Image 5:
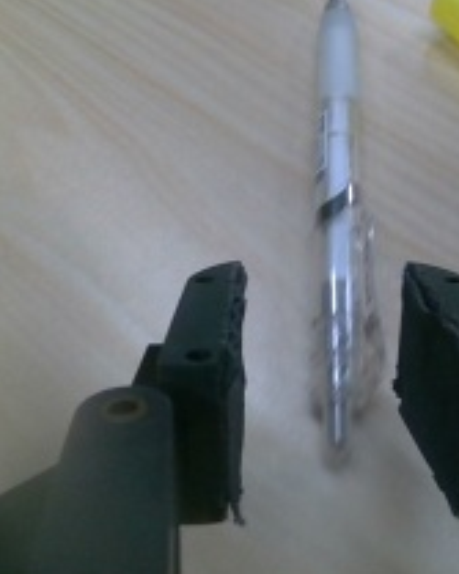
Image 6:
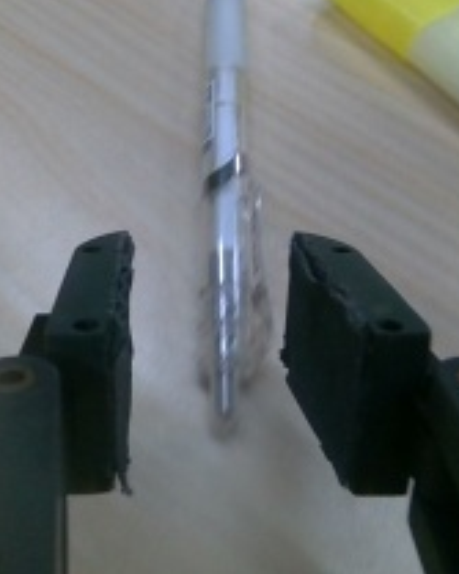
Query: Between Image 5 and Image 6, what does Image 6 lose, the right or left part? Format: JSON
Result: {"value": "left"}
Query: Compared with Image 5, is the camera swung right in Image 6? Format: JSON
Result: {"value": "yes"}
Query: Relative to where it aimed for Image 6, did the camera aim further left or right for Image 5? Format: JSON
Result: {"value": "left"}
